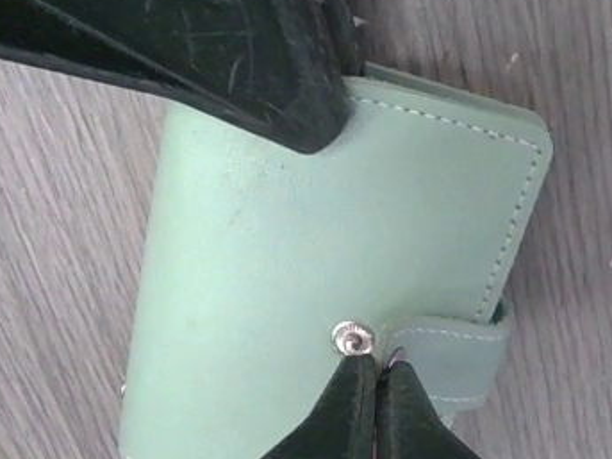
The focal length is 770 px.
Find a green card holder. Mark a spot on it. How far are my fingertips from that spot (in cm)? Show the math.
Where the fingertips would meet: pixel (372, 377), depth ≈ 14.9 cm
Green card holder: pixel (357, 236), depth ≈ 15.4 cm
Ahead = object depth - fingertip depth = 15.4 - 14.9 = 0.5 cm
Right of the fingertips ≈ -0.3 cm
Down from the fingertips ≈ -2.7 cm
Straight-line distance = √(ahead² + right² + down²) = √(0.5² + (-0.3)² + (-2.7)²) = 2.8 cm
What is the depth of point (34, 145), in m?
0.17
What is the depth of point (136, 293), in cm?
18.7
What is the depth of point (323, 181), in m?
0.15
